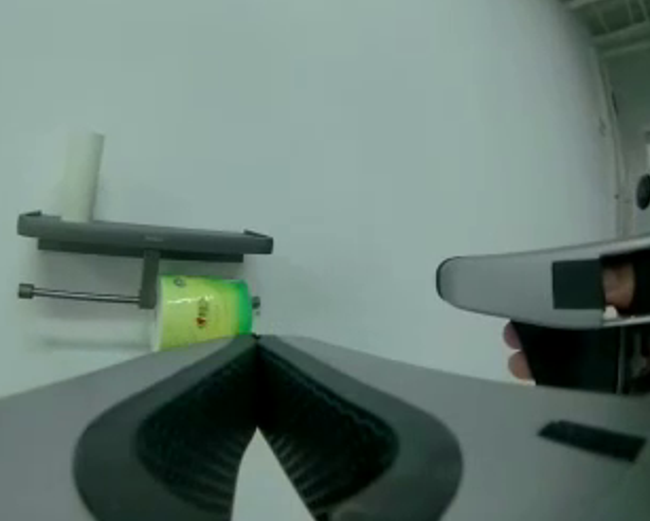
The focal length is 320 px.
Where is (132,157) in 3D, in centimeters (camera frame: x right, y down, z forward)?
(-24.7, -12.6, 34.6)

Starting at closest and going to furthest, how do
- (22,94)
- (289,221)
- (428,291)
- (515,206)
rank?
(22,94) < (289,221) < (428,291) < (515,206)

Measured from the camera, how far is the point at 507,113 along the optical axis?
2.860 ft

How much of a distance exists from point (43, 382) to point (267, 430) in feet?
1.378

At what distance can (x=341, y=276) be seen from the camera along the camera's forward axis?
57.1 cm

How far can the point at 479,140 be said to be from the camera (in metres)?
0.778

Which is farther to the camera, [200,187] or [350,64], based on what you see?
[350,64]

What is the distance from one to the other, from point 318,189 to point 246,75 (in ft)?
0.712

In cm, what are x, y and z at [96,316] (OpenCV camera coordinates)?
(-29.1, 8.7, 35.6)

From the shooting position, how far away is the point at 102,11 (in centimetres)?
27.4

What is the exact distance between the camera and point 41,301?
0.312 m

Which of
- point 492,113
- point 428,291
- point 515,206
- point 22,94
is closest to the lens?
point 22,94

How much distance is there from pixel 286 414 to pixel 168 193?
0.367 m

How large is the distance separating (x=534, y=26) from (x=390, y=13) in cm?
102.3

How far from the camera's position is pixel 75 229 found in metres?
0.252

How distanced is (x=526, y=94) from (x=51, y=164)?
4.348 feet

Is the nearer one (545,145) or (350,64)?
(350,64)

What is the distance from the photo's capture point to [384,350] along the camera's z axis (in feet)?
2.179

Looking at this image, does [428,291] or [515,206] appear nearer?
[428,291]

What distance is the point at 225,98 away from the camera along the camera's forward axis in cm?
40.1

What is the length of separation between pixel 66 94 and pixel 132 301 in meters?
0.279

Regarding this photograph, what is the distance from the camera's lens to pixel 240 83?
1.344 feet

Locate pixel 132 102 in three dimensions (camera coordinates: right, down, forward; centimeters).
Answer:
(-24.8, -20.0, 32.9)
